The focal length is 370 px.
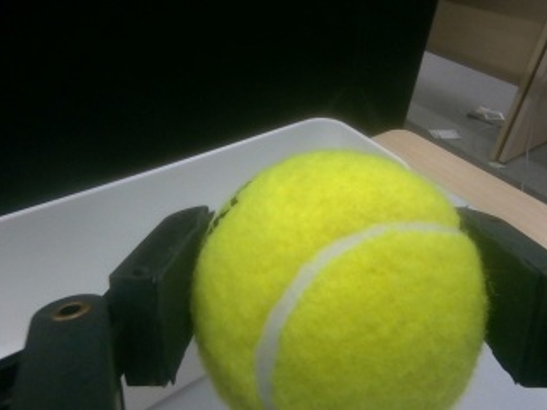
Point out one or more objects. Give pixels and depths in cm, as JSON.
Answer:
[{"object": "tray", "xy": [40, 248], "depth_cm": 21.9}, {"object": "ball", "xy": [337, 279], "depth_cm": 5.5}]

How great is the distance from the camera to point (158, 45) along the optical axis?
3.266 ft

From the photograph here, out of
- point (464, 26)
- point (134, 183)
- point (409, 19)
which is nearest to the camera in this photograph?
point (134, 183)

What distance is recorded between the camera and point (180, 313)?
7.6 centimetres

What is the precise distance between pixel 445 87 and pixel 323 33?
4.418ft

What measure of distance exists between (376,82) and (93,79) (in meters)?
0.918

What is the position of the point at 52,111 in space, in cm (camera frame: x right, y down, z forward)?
(-56.3, -23.8, 98.1)

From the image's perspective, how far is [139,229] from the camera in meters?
0.246

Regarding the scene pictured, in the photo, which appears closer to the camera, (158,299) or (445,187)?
(158,299)

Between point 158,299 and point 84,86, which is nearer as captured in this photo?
point 158,299

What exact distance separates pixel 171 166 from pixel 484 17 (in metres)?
1.662

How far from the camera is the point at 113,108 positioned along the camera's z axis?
104.8 centimetres

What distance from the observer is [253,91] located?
1236 millimetres

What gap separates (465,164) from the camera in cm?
44.9

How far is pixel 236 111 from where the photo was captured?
126.1cm

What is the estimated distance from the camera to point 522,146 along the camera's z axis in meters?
1.566

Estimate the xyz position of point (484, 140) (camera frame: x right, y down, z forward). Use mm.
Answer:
(1012, -307, 1712)

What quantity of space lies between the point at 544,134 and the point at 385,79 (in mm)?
926
